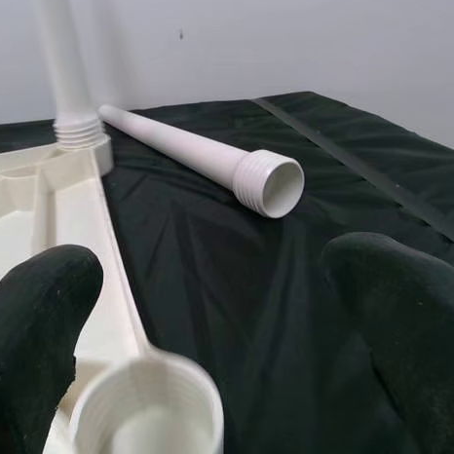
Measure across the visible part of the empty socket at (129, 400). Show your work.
Actual size ~ 6.1 cm
Opposite edges: (77, 400), (220, 400)
Apparent size = 220 - 77 = 143 px
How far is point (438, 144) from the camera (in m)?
0.444
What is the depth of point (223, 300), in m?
0.253
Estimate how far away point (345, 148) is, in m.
0.450
